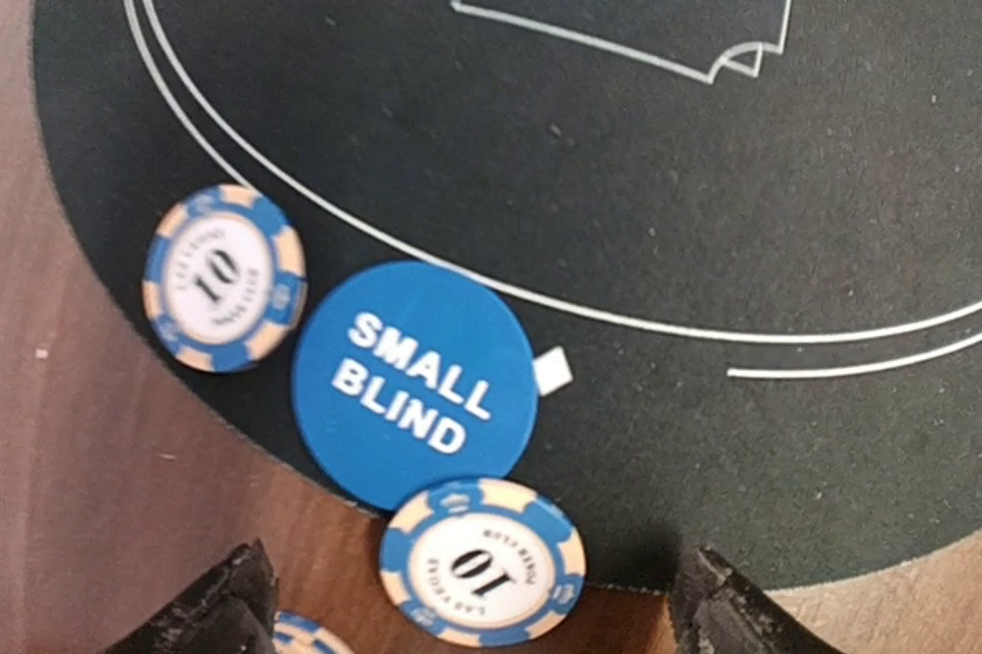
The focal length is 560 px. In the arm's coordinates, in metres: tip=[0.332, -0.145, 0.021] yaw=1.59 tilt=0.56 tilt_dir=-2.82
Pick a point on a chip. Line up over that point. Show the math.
Chip: at (482, 558)
Spot straight below the gripper: (479, 572)
Gap right in the image ~ 0.001 m
Gap up in the image ~ 0.003 m
Image right, in the arm's axes = (cos(yaw), sin(yaw)) = (cos(1.59), sin(1.59)) = (-0.019, 1.000)
Image up, in the arm's axes = (-sin(yaw), cos(yaw)) = (-1.000, -0.019)
Move = gap right * image right + gap up * image up = 0.001 * (-0.019, 1.000) + 0.003 * (-1.000, -0.019) = (-0.003, 0.001) m
Goal = tip + move = (0.332, -0.145) + (-0.003, 0.001) = (0.329, -0.144) m
Length of the move = sqrt((-0.003)**2 + 0.001**2) = 0.003 m
Lined up to begin with (within 0.02 m)? 0.003 < 0.02, so yes
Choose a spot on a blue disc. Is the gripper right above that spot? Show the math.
Blue disc: at (413, 361)
Spot straight below the gripper: (479, 572)
Gap right in the image ~ -0.012 m
Gap up in the image ~ 0.042 m
Image right, in the arm's axes = (cos(yaw), sin(yaw)) = (cos(1.59), sin(1.59)) = (-0.019, 1.000)
Image up, in the arm's axes = (-sin(yaw), cos(yaw)) = (-1.000, -0.019)
Move = gap right * image right + gap up * image up = -0.012 * (-0.019, 1.000) + 0.042 * (-1.000, -0.019) = (-0.042, -0.013) m
Goal = tip + move = (0.332, -0.145) + (-0.042, -0.013) = (0.290, -0.158) m
Length of the move = sqrt((-0.042)**2 + (-0.013)**2) = 0.044 m
Lined up (within 0.02 m)? 0.044 >= 0.02, so no
